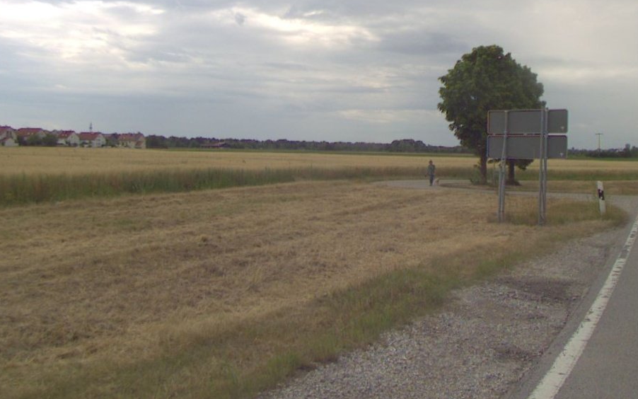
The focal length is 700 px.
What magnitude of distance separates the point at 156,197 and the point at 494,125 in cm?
1137

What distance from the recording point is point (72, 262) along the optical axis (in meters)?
9.93

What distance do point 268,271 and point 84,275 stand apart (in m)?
2.38

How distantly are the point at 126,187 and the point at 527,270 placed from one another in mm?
19276

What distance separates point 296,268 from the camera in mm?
9892

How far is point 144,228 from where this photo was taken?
15.1 m

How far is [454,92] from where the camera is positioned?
135 ft

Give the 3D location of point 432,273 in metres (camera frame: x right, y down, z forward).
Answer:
(1.46, 0.91, 9.09)

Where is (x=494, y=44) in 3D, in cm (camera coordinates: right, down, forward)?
(1068, -905, 4230)

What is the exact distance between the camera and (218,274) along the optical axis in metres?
9.41

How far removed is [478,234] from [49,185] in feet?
45.6

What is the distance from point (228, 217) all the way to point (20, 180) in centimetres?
799

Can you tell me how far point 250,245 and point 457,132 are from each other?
32935mm

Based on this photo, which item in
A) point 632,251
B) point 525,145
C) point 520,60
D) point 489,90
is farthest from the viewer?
point 520,60

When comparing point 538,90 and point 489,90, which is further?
point 538,90

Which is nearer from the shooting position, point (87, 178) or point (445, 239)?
point (445, 239)

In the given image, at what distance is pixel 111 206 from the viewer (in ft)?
63.7

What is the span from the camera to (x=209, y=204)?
2070cm

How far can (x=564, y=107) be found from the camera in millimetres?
17963

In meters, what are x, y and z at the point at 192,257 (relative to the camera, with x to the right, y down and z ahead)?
(-1.94, 0.84, 10.83)

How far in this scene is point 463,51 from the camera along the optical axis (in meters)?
43.4

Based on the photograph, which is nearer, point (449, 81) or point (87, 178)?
point (87, 178)

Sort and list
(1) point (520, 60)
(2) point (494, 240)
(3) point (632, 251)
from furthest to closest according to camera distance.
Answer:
(1) point (520, 60) > (2) point (494, 240) > (3) point (632, 251)
